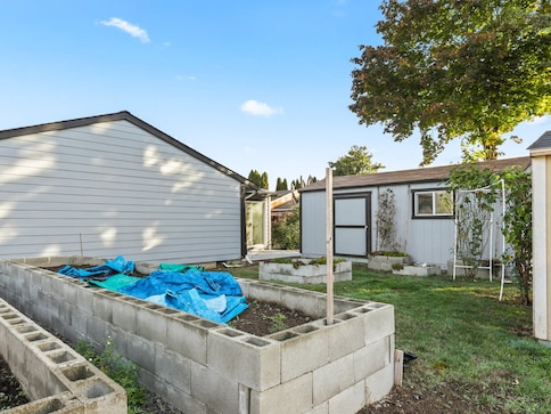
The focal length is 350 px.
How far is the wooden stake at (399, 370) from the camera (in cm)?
300.2
